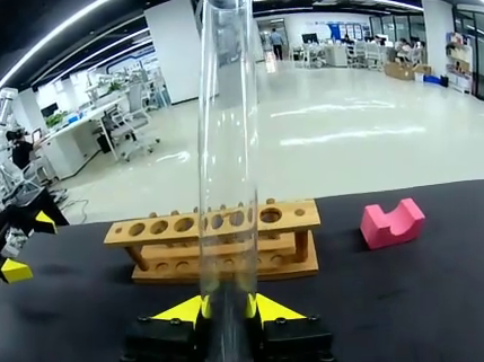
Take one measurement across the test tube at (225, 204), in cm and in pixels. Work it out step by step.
Physical span ~ 2.0 cm
Endpoints: (200, 204), (256, 204)
Apparent span = 256 - 200 = 56 px
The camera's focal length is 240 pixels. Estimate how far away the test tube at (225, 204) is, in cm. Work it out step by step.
Distance = focal length * physical span / apparent span = 240 * 2.0 / 56 = 8.6 cm
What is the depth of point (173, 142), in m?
2.922
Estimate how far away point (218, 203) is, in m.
0.083
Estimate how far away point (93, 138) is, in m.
3.351
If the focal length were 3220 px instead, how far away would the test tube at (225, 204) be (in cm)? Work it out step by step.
Distance = focal length * physical span / apparent span = 3220 * 2.0 / 56 = 115.0 cm
